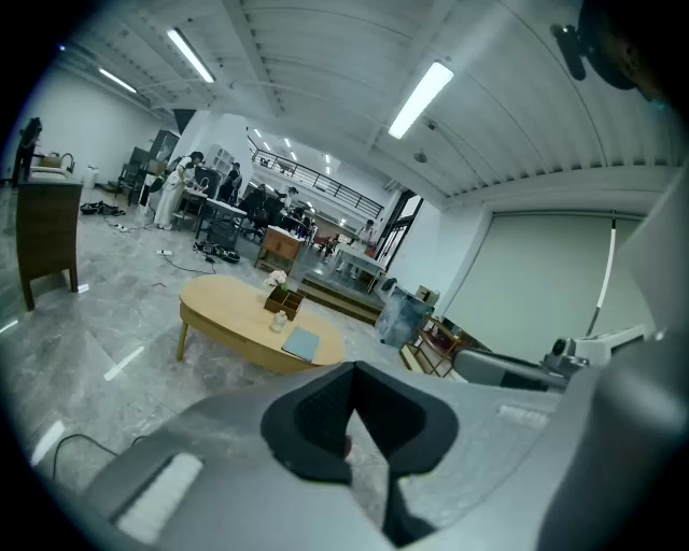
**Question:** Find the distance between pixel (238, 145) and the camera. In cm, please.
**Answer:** 362.0 centimetres or so.

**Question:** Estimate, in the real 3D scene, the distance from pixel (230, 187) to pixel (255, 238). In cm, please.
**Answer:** It's about 210.6 centimetres.

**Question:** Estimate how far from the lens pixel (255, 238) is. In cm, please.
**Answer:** Estimated at 317.5 centimetres.

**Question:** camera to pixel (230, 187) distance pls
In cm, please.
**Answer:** 357.3 centimetres, roughly.

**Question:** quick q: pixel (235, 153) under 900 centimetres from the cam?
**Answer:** Yep.

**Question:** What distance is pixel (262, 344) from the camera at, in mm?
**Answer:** Depth: 615 millimetres.

